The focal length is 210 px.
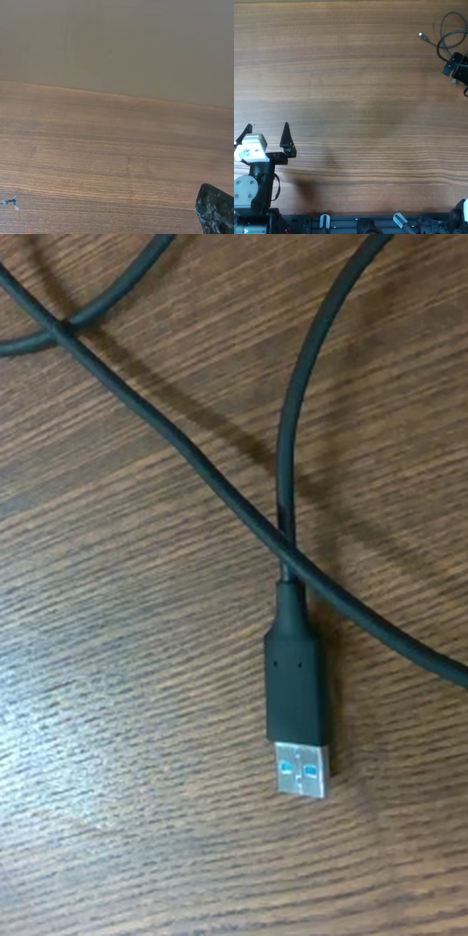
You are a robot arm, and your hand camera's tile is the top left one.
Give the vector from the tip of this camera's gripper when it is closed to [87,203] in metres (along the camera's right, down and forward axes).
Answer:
(-0.031, 0.085, 0.192)

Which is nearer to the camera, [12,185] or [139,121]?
[12,185]

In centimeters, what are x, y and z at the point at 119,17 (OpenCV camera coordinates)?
(0.5, -25.1, 53.2)

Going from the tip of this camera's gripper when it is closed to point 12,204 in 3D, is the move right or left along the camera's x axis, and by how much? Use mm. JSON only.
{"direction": "left", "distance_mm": 126}

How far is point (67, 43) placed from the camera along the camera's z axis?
552 mm

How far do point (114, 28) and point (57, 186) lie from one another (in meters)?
0.42

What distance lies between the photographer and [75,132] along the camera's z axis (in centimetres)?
42.3

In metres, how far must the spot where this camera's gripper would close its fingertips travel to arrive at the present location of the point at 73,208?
0.21

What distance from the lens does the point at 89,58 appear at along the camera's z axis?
57.6 centimetres

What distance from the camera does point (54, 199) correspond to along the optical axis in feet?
0.92

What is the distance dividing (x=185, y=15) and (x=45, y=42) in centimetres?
36.6

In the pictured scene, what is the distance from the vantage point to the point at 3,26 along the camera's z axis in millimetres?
518

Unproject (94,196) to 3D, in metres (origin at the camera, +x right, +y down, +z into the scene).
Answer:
(-0.032, 0.113, 0.298)

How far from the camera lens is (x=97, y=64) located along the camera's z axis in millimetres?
586

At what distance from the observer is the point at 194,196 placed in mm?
338

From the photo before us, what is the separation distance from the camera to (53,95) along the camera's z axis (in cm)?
55.2

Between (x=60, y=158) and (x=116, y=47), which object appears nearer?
(x=60, y=158)

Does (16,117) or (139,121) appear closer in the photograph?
(16,117)

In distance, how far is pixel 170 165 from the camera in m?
0.39

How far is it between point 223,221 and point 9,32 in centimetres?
60.7

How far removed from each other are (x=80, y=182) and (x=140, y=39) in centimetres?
40.8

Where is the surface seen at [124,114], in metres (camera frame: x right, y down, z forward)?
(0.017, -0.006, 0.526)

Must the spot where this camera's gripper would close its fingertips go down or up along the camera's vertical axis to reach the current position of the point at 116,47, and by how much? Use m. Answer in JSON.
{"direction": "up", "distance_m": 0.220}

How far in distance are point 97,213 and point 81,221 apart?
2.5 centimetres

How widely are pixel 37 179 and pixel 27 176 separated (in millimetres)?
16

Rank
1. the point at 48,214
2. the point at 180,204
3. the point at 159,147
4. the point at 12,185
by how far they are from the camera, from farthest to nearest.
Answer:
the point at 159,147
the point at 180,204
the point at 12,185
the point at 48,214

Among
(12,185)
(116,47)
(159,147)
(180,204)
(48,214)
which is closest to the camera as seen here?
(48,214)
